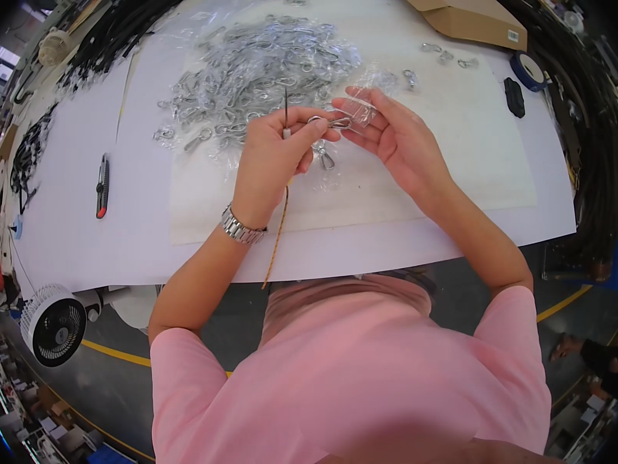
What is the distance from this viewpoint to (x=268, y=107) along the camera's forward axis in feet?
1.05

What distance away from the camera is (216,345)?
3.528ft

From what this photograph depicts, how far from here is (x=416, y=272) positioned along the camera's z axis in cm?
46.8

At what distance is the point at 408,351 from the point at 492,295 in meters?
0.21

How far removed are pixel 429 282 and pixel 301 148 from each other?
1.346 feet

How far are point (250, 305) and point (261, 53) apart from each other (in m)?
1.04

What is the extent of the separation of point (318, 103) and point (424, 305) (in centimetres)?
45.3

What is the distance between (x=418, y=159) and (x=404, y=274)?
1.000 ft

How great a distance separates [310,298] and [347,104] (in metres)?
0.34

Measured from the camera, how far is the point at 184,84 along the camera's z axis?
1.205 ft

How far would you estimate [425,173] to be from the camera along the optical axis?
0.767ft

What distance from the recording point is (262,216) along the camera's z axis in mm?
260

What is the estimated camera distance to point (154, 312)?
11.24 inches

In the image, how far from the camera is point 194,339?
11.45 inches

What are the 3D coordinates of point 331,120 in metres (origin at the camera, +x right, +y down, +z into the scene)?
(0.028, -0.139, 0.272)

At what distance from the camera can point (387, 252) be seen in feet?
1.12

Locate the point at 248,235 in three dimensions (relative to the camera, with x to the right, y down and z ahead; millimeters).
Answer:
(-68, 4, 262)

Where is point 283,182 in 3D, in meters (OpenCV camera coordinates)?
(-0.028, -0.053, 0.254)
